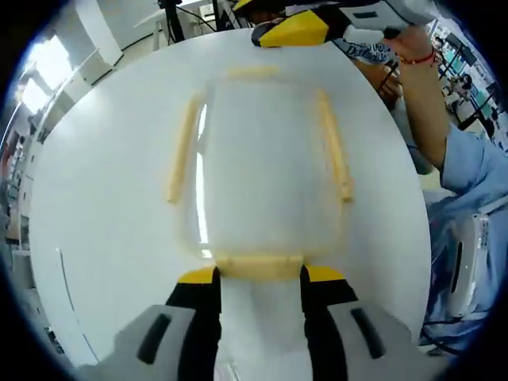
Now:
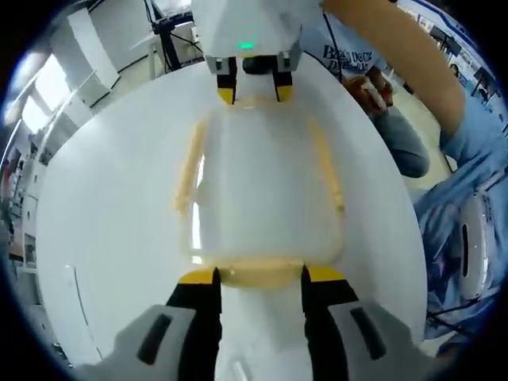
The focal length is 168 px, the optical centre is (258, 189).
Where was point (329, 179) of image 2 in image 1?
[336, 167]
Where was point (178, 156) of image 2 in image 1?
[171, 133]
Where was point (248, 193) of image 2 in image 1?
[245, 176]
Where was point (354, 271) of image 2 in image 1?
[355, 269]
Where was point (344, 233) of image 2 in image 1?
[347, 228]
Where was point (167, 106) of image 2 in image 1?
[163, 79]
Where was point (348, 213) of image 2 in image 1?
[353, 206]
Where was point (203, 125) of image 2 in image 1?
[200, 98]
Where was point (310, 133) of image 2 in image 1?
[318, 114]
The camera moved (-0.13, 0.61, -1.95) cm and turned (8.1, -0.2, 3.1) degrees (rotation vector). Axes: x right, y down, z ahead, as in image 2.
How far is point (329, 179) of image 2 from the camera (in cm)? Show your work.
Same point in image 1: (336, 167)
Lens distortion: too large to triangulate
Depth: about 17.2 cm
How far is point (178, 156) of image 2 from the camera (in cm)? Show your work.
Same point in image 1: (171, 133)
Lens distortion: too large to triangulate
Depth: about 19.5 cm
